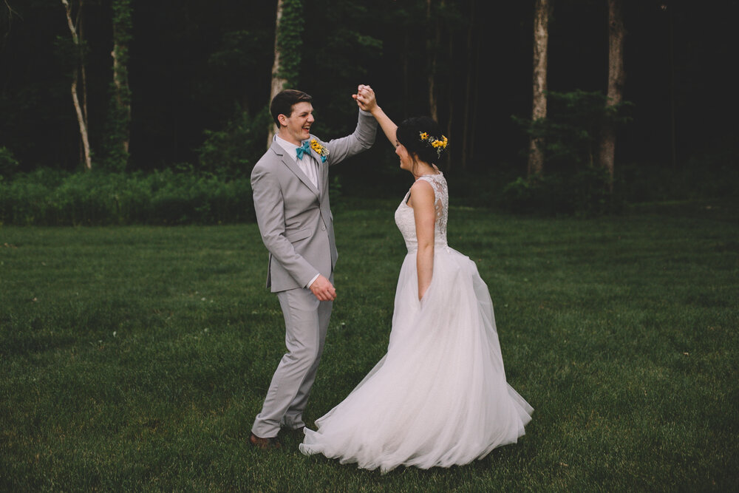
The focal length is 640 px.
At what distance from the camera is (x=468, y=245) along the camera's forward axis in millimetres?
14375

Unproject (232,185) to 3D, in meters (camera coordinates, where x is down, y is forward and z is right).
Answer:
(-1.90, 19.94, -4.25)

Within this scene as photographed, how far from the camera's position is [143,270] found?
37.7 ft

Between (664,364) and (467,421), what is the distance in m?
3.32

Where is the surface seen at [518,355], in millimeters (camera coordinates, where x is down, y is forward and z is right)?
(1163, 6844, 1583)

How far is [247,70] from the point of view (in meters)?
33.4

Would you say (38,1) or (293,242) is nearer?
(293,242)

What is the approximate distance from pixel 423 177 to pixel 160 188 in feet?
54.4

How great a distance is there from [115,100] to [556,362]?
2582 centimetres

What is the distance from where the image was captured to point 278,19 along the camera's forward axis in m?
21.6

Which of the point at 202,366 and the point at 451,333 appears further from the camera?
the point at 202,366

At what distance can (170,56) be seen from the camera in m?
38.0

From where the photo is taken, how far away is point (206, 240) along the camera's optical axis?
15.2 meters

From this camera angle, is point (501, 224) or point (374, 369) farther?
point (501, 224)

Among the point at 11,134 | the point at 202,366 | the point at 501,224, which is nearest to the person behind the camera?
the point at 202,366

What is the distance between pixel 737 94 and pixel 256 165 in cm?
3741

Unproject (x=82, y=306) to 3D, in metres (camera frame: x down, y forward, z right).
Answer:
(0.81, 8.74, -3.90)

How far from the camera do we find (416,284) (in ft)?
15.0

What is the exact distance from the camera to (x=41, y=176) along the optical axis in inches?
885

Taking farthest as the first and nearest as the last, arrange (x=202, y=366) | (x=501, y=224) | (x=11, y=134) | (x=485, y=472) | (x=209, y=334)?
(x=11, y=134) > (x=501, y=224) > (x=209, y=334) > (x=202, y=366) > (x=485, y=472)

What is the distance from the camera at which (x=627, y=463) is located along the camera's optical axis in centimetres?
439

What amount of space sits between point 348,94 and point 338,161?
25.0m

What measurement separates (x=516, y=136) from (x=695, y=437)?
42.9 m
